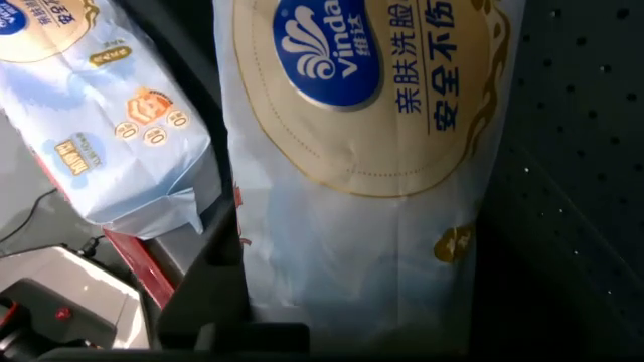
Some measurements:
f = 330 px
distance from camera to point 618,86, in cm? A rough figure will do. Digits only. 22
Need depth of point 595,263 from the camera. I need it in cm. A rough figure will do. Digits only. 30
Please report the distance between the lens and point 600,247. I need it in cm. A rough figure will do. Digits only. 29
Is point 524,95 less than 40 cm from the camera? Yes.
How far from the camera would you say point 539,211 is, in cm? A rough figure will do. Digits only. 32
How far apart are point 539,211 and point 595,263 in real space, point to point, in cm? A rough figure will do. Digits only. 6
